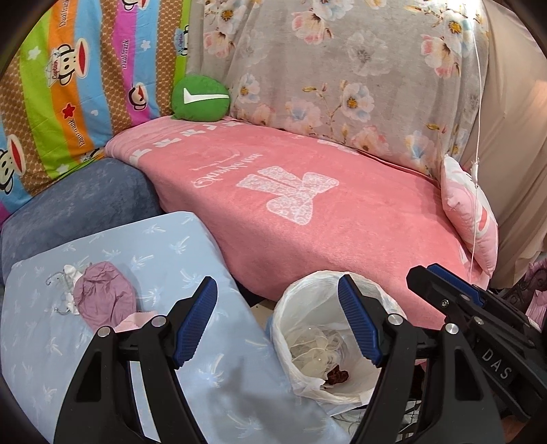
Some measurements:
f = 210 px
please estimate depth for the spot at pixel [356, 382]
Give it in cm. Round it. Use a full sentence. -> The distance from the camera to the spot at pixel [356, 382] is 32 cm.
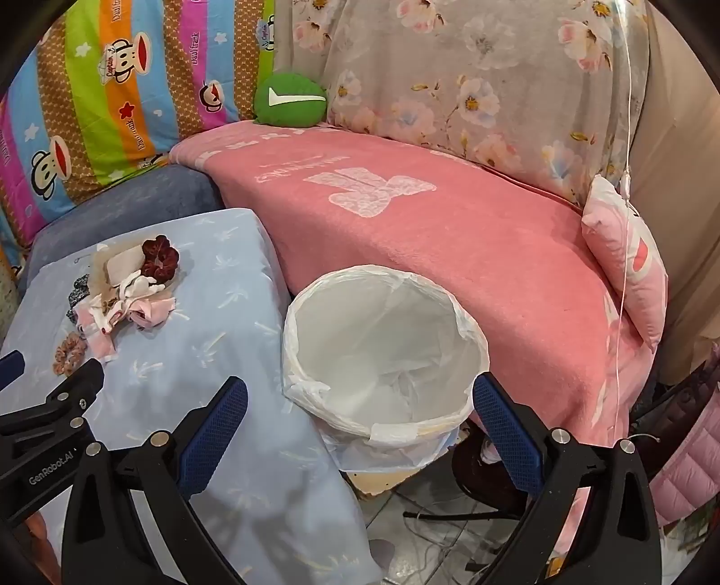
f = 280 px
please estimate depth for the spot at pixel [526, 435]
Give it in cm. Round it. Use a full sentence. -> The distance from the camera to the spot at pixel [526, 435] is 7 cm.
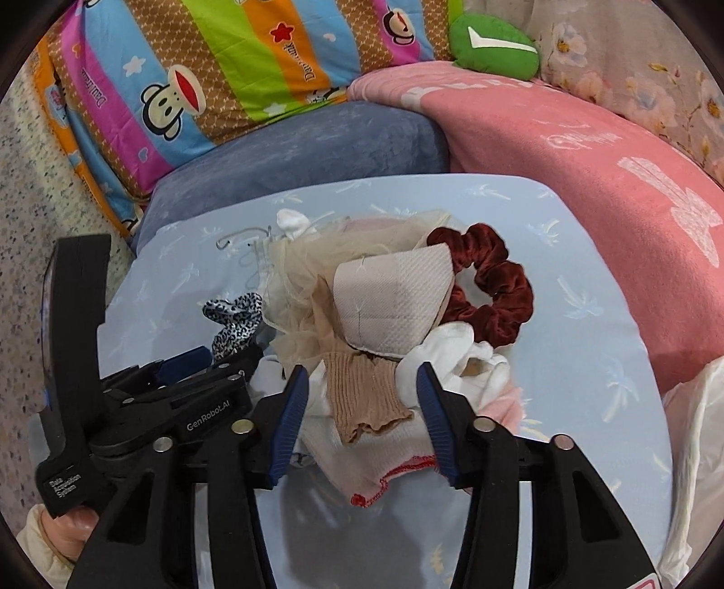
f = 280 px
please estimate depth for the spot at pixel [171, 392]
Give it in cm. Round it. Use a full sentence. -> The distance from the camera to the spot at pixel [171, 392] is 10 cm.
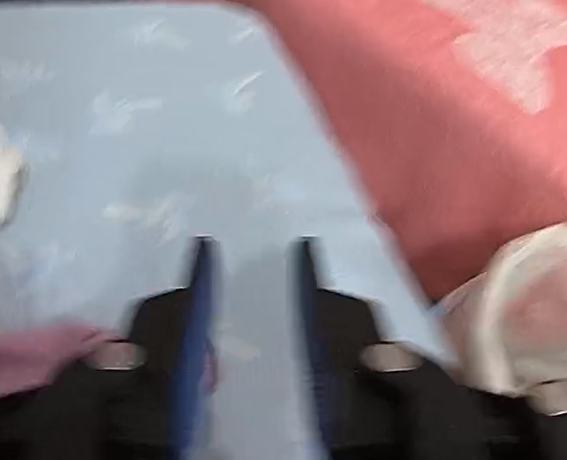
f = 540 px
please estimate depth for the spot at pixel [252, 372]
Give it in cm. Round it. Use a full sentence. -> The distance from the camera to the spot at pixel [252, 372] is 29 cm.
